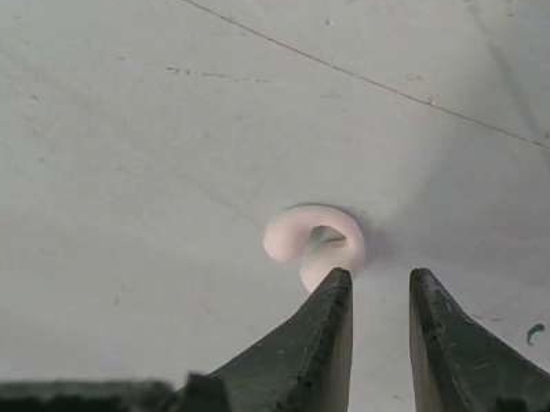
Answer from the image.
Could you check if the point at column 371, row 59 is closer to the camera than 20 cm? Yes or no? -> yes
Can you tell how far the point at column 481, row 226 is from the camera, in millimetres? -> Its depth is about 154 mm.
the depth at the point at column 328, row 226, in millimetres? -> About 164 mm from the camera.
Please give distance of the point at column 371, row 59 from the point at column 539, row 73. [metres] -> Roughly 0.036 m.
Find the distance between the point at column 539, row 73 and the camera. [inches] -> Looks like 4.7 in.
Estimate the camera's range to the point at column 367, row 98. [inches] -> 5.2 in, roughly.
